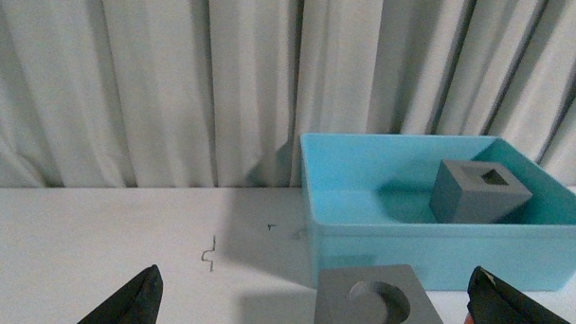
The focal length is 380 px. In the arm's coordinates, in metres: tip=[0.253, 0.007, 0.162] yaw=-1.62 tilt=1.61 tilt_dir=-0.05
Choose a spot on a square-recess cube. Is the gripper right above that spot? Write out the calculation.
Square-recess cube: at (474, 192)
Going straight down, the gripper lands: below the image
Gap right in the image ≈ 0.248 m
Gap up in the image ≈ 0.332 m
Image right, in the arm's axes = (cos(yaw), sin(yaw)) = (cos(-1.62), sin(-1.62)) = (-0.049, -0.999)
Image up, in the arm's axes = (-sin(yaw), cos(yaw)) = (0.999, -0.049)
Move = gap right × image right + gap up × image up = 0.248 × (-0.049, -0.999) + 0.332 × (0.999, -0.049) = (0.320, -0.264) m
Goal = tip + move = (0.253, 0.007) + (0.320, -0.264) = (0.573, -0.257) m
Length of the move = √(0.320² + (-0.264)²) = 0.415 m
Lined up (within 0.02 m)? 0.415 ≥ 0.02, so no
